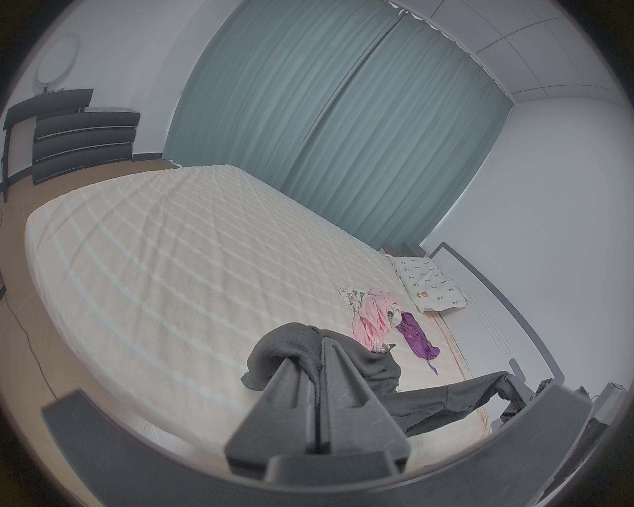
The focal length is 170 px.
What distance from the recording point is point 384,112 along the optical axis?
4.100ft

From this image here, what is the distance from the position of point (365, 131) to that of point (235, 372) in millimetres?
1853

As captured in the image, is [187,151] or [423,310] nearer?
[423,310]

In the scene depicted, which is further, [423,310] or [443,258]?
[443,258]

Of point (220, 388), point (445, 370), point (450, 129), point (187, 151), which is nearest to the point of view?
point (220, 388)

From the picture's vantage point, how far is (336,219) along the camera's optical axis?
1.791 metres

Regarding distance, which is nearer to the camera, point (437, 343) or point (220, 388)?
point (220, 388)

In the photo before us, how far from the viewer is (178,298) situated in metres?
0.319

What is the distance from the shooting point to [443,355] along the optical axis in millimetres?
714

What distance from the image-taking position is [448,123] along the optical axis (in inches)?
46.18

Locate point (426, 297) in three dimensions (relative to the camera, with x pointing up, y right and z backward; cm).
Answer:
(-29.5, 73.5, -100.4)

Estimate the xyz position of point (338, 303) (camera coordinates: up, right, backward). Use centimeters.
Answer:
(-19.0, 8.6, -62.5)

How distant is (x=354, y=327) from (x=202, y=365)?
1.529ft

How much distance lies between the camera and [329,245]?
1031mm

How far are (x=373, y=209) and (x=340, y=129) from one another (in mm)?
856

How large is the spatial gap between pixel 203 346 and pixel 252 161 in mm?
1789

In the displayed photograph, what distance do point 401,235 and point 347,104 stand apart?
145.2 cm

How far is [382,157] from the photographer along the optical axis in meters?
1.451

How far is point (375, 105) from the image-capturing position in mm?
1227

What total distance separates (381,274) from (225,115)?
2.139m

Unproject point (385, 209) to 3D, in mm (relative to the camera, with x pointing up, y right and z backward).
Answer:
(455, 725, -1683)

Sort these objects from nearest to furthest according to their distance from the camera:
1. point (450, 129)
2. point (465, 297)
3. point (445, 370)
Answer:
point (445, 370) < point (465, 297) < point (450, 129)

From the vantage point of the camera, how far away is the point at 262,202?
1002 mm
